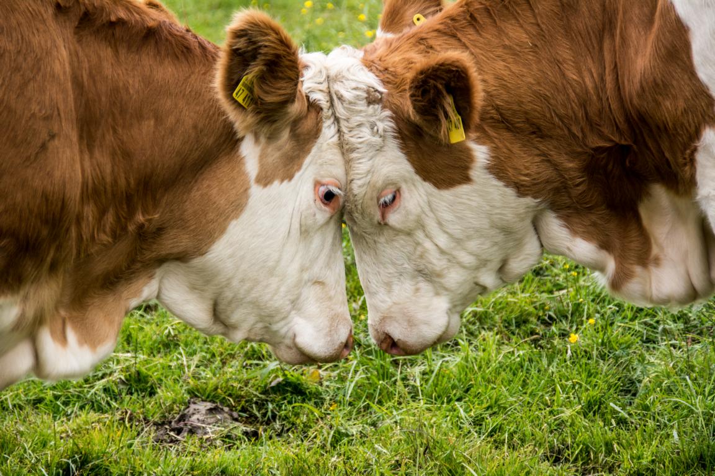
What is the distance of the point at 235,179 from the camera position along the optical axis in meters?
7.44

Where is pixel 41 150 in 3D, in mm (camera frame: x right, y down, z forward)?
(-1032, -287, 6328)

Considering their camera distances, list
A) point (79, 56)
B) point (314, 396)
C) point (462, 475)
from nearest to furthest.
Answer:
point (79, 56)
point (462, 475)
point (314, 396)

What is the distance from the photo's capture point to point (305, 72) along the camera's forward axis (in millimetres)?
7754

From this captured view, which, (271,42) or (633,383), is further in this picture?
(633,383)

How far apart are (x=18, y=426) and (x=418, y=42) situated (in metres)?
2.80

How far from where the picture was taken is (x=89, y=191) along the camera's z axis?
22.2 ft

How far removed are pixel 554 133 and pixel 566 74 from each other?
27 cm

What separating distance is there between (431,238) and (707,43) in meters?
1.91

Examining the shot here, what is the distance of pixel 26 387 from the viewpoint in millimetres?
10109

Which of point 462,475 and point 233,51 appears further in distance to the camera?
point 462,475

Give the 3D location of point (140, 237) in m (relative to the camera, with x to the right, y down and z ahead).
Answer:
(-0.82, 0.00, 7.31)

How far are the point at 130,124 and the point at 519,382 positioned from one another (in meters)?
3.38

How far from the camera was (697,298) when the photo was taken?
8.23m

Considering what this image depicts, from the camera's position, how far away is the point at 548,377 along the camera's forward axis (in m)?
9.72

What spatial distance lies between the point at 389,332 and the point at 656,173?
1.69 meters

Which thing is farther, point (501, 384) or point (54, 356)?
point (501, 384)

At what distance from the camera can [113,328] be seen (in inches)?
295

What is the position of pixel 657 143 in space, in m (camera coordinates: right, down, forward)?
(1.14, -0.36, 7.37)

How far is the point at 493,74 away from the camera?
307 inches

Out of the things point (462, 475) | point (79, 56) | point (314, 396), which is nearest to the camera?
point (79, 56)

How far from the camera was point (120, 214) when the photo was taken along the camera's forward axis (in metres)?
7.06

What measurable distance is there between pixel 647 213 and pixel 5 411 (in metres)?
3.57
